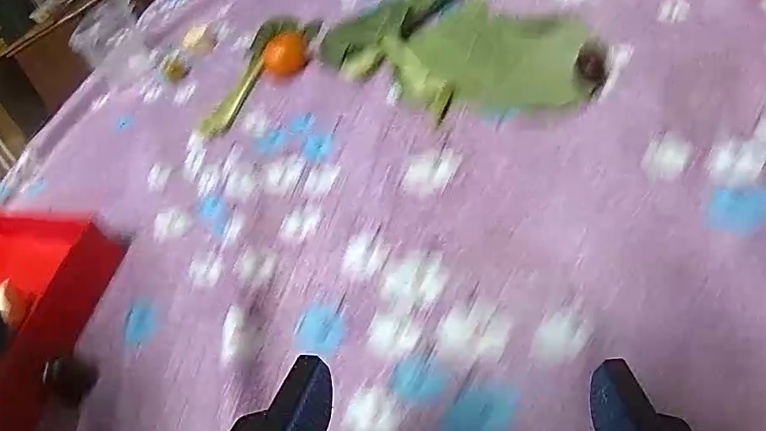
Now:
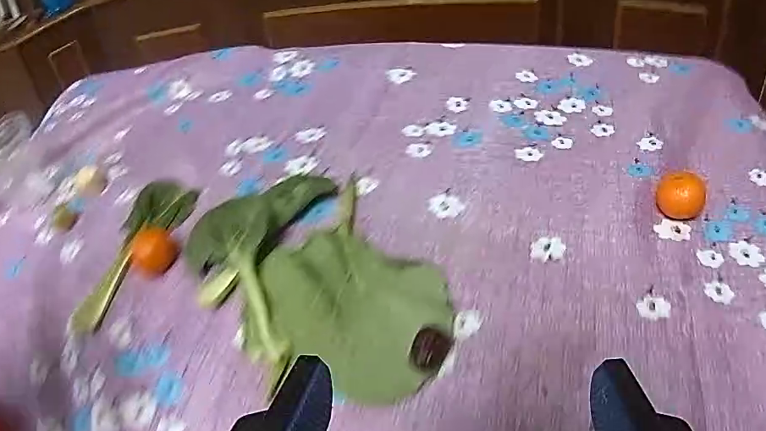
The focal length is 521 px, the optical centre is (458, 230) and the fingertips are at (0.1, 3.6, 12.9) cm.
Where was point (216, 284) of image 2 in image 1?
[363, 58]
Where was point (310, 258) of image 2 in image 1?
[455, 29]
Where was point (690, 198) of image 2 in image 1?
out of view
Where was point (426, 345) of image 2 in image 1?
[589, 60]
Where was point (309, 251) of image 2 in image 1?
[452, 26]
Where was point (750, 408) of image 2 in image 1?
out of view
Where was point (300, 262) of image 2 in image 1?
[445, 33]
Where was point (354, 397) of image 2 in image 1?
[524, 107]
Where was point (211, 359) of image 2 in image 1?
[363, 116]
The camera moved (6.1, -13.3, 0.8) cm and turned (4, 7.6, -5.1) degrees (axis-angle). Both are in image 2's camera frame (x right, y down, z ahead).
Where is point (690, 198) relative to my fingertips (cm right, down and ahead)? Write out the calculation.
In image 1: out of view, so can't triangulate
Depth by eye: about 33.7 cm
Right of the camera: about 16.2 cm
Down from the camera: about -2.2 cm
From the fingertips = (right, down, depth) - fingertips = (16.2, -2.2, 33.7) - (0.1, 3.6, 12.9) = (16.1, -5.8, 20.8) cm
Is that point where the fingertips would close? no
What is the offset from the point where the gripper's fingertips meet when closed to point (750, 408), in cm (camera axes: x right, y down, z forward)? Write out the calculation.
In image 1: out of view, so can't triangulate
Depth by eye: about 24.5 cm
Right of the camera: about 16.3 cm
Down from the camera: about 9.9 cm
From the fingertips = (right, down, depth) - fingertips = (16.3, 9.9, 24.5) - (0.1, 3.6, 12.9) = (16.2, 6.3, 11.6) cm
Is that point where the fingertips would close? no
